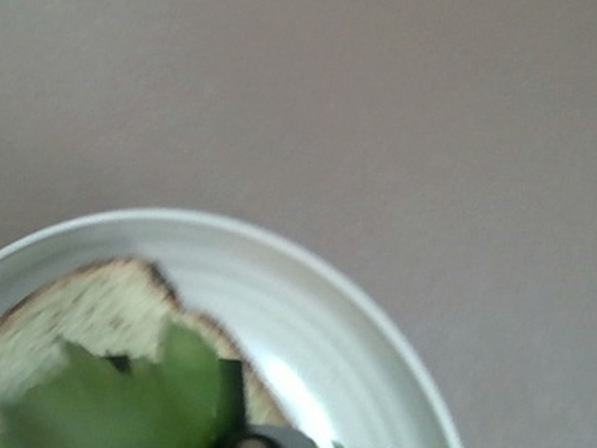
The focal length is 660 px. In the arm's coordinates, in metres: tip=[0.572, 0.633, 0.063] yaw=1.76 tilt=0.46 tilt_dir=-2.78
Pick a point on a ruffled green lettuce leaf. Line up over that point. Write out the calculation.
Ruffled green lettuce leaf: pixel (125, 426)
Going straight down, the gripper lands at: (174, 401)
Offset right in the image ≈ -0.001 m
Offset up in the image ≈ -0.003 m
Image right, in the arm's axes = (cos(yaw), sin(yaw)) = (cos(1.76), sin(1.76)) = (-0.188, 0.982)
Image up, in the arm's axes = (-sin(yaw), cos(yaw)) = (-0.982, -0.188)
Move = offset right × image right + offset up × image up = -0.001 × (-0.188, 0.982) + (-0.003) × (-0.982, -0.188) = (0.003, 0.000) m
New position = tip + move = (0.572, 0.633) + (0.003, 0.000) = (0.575, 0.633) m
Distance to move = √(0.003² + 0.000²) = 0.003 m
Lined up before the move (within 0.02 m)? 0.003 < 0.02, so yes
